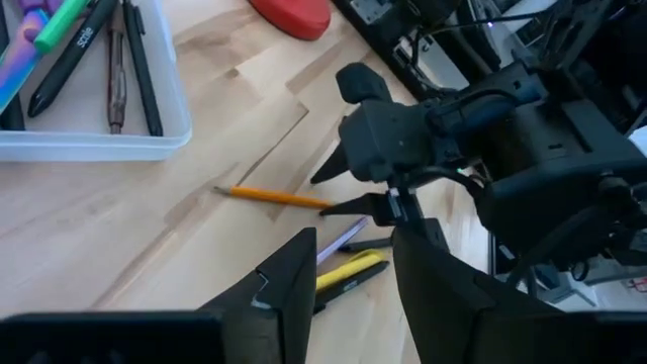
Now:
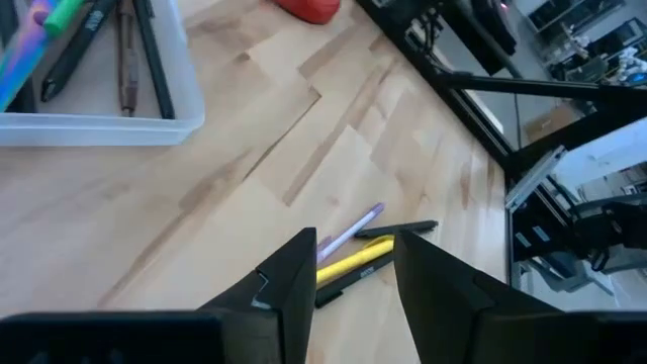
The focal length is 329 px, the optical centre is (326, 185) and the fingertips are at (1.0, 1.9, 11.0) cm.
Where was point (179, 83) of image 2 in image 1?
[168, 100]
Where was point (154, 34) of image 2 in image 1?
[144, 51]
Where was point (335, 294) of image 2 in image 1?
[319, 307]
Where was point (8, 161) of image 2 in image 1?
out of view
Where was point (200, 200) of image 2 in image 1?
[185, 215]
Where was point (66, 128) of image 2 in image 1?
[54, 145]
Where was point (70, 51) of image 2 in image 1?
[59, 67]
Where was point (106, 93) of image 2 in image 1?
[94, 107]
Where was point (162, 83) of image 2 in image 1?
[150, 99]
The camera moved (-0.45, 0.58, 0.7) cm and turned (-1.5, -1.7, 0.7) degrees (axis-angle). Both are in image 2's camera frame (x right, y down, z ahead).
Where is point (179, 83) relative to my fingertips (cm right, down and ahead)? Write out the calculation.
Match in image 1: (168, 100)
Lens distortion: small
Without the rotation = (168, 100) rotated by (1.5, 1.7, -0.7) degrees = (178, 94)
Shift in y = 94 - 83 = 11 px
Pixels from centre = 94 - 185 = -91 px
Depth = (focal length * move down - pixels from centre * move ahead) / shift = (329 * 0.58 - (-91) * 0.7) / 11 = (190.82 - (-63.7)) / 11 = 254.52 / 11 = 23.1 cm
Right of the camera: about -10.5 cm
Down from the camera: about -7.3 cm
From the fingertips = (right, down, depth) - fingertips = (-10.5, -7.3, 23.1) - (1.0, 1.9, 11.0) = (-11.5, -9.2, 12.1) cm
If I closed now, would that point be between the fingertips? no
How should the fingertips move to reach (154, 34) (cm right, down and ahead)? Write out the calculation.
Match in image 1: (144, 51)
Lens distortion: small
Without the rotation = (144, 51) rotated by (1.5, 1.7, -0.7) degrees = (153, 45)
Shift in y = 45 - 34 = 11 px
Pixels from centre = 45 - 185 = -140 px
Depth = (focal length * move down - pixels from centre * move ahead) / shift = (329 * 0.58 - (-140) * 0.7) / 11 = (190.82 - (-98)) / 11 = 288.82 / 11 = 26.3 cm
Right of the camera: about -13.9 cm
Down from the camera: about -12.2 cm
From the fingertips = (right, down, depth) - fingertips = (-13.9, -12.2, 26.3) - (1.0, 1.9, 11.0) = (-14.9, -14.1, 15.3) cm
If I closed now, would that point be between the fingertips? no
